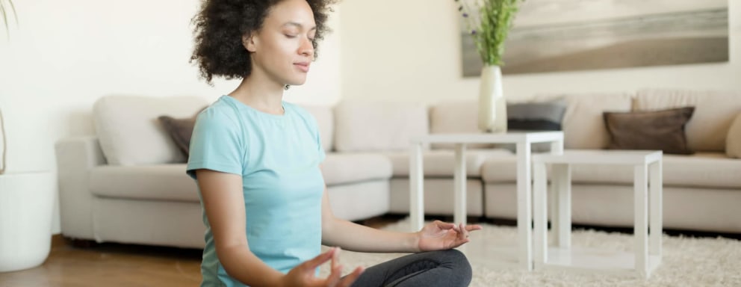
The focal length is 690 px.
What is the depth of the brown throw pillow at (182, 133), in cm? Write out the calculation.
Opposite edges: (206, 106), (186, 160)
Physical size ~ 29.0 cm
Size in the image = sqrt((206 - 186)**2 + (160 - 106)**2) = 58 px
Depth = focal length * physical size / size in the image = 690 * 29.0 / 58 = 345.0 cm
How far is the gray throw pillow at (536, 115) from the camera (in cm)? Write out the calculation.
Opposite edges: (506, 113), (565, 113)
Physical size ~ 35.3 cm
Size in the image = 565 - 506 = 59 px
Depth = focal length * physical size / size in the image = 690 * 35.3 / 59 = 412.8 cm
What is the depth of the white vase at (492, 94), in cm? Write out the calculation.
Opposite edges: (492, 65), (492, 132)
Physical size ~ 29.2 cm
Size in the image = 132 - 65 = 67 px
Depth = focal length * physical size / size in the image = 690 * 29.2 / 67 = 300.7 cm
